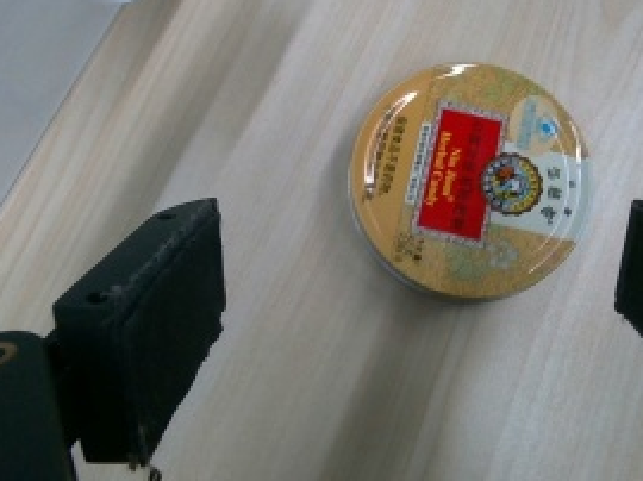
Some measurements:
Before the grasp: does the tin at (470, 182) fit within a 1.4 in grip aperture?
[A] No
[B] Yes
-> A
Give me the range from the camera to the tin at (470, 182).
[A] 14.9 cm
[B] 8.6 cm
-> A
